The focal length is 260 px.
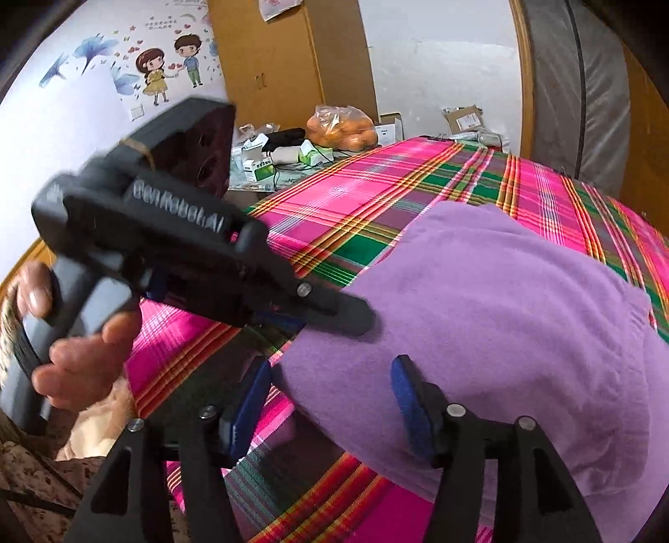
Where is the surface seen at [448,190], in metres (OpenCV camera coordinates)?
(0.153, -0.136, 0.294)

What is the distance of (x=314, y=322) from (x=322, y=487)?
0.08 metres

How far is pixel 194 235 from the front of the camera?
71 millimetres

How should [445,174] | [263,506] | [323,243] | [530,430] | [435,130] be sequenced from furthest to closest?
[435,130], [445,174], [323,243], [263,506], [530,430]

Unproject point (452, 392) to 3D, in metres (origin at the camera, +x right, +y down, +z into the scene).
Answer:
(0.055, 0.045, 0.101)

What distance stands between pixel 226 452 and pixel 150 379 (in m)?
0.13

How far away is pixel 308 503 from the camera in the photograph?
87 mm

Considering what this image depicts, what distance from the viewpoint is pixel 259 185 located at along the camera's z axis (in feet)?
2.67

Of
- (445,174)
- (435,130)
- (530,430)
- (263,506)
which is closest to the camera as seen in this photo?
(530,430)

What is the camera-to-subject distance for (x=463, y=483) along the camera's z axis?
41 millimetres

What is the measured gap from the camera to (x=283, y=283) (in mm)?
105

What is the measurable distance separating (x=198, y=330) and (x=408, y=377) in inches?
5.95

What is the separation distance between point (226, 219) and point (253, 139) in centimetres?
109.8

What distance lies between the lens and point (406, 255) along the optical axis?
0.17 m

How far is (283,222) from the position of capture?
28.8 centimetres

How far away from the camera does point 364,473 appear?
94 mm

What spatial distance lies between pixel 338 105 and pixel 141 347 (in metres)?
1.44

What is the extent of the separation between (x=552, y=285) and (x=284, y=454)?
0.639 feet

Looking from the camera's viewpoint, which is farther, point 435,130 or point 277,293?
point 435,130

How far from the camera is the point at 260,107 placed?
122.0cm

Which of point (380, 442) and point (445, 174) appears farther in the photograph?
point (445, 174)

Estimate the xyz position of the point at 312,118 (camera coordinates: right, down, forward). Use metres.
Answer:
(-0.085, -0.762, 0.931)

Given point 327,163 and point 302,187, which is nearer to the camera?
point 302,187
